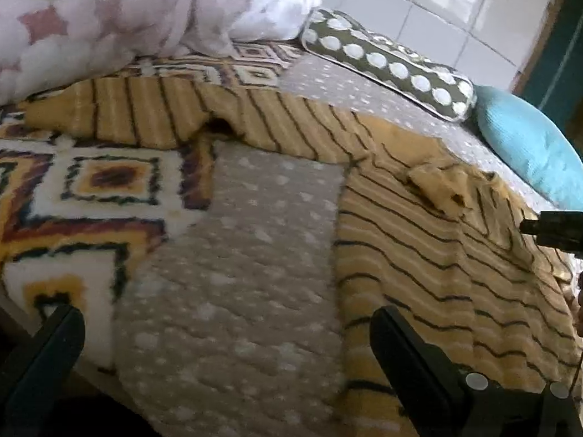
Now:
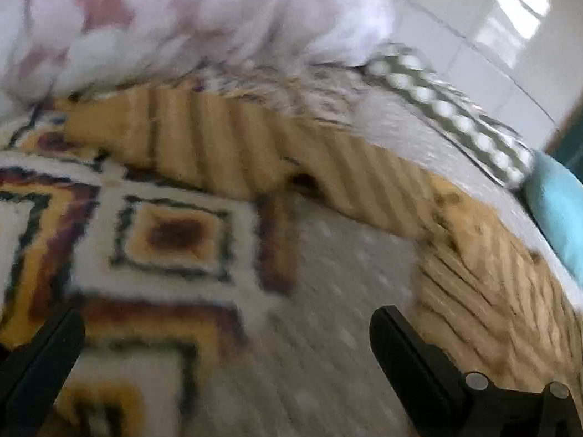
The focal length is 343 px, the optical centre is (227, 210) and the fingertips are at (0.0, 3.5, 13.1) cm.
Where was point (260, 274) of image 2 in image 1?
[183, 198]
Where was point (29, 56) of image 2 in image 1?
out of view
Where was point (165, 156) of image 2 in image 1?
[105, 127]
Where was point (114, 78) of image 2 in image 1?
[62, 78]
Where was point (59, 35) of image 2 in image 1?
[12, 49]
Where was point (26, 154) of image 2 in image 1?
out of view
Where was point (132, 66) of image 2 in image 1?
[75, 66]
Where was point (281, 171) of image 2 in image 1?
[201, 122]
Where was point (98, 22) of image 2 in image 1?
[41, 35]
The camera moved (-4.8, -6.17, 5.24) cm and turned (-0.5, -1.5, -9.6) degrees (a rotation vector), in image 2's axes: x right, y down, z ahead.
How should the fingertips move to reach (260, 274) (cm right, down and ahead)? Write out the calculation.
Match in image 1: (183, 198)
Lens distortion: small
Corrected for the turn = (183, 198) rotated by (0.5, 1.5, 9.6) degrees = (195, 189)
Parallax in y = 189 - 274 = -85 px
Pixels from centre = 189 - 210 = -21 px
Depth = (focal length * move down - pixels from centre * move ahead) / parallax = (343 * (-6.17) - (-21) * 5.24) / (-85) = (-2116.31 - (-110.04)) / (-85) = -2006.27 / (-85) = 23.6 cm
Right of the camera = (x - centre x) * depth / focal length = (260 - 227) * 23.6 / 343 = 2.3 cm
Down from the camera = (y - centre y) * depth / focal length = (274 - 210) * 23.6 / 343 = 4.4 cm
From the fingertips = (right, down, depth) - fingertips = (2.3, 4.4, 23.6) - (0.0, 3.5, 13.1) = (2.3, 0.9, 10.5) cm
Between the fingers? no
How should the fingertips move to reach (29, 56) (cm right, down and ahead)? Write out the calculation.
Match in image 1: out of view, so can't triangulate
Depth: about 20.5 cm
Right of the camera: about -14.7 cm
Down from the camera: about -11.4 cm
From the fingertips = (right, down, depth) - fingertips = (-14.7, -11.4, 20.5) - (0.0, 3.5, 13.1) = (-14.7, -14.9, 7.4) cm
Between the fingers? no
